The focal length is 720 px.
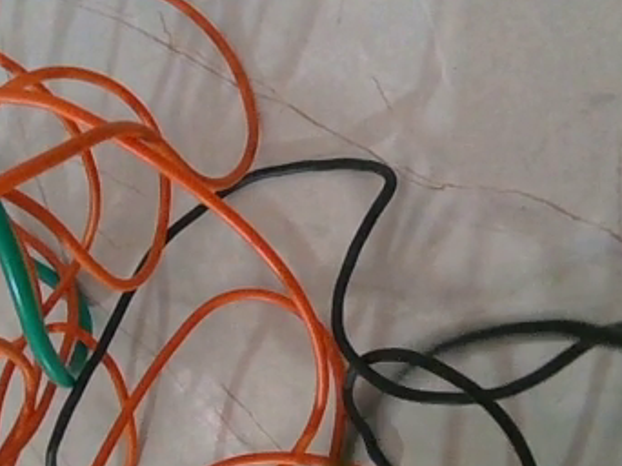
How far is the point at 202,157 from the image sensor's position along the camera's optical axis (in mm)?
131

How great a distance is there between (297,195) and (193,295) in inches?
1.06

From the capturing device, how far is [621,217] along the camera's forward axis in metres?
0.101

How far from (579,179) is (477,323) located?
1.02 inches

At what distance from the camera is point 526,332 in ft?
0.347

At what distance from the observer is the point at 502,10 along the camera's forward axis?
4.35 inches

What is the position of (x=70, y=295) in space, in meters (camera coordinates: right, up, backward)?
(-0.046, -0.012, -0.137)

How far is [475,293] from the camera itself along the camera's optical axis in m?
0.109

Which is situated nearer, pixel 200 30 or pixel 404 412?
pixel 404 412

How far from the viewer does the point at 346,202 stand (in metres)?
0.119

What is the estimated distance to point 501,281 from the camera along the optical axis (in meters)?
0.108

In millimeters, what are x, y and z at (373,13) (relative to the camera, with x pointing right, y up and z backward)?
(10, 37, -119)

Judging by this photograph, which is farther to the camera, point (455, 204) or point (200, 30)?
point (200, 30)

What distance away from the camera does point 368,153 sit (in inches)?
4.64

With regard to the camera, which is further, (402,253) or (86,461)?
(86,461)

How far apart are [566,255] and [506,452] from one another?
0.099ft

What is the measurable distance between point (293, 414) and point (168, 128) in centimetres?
5.8
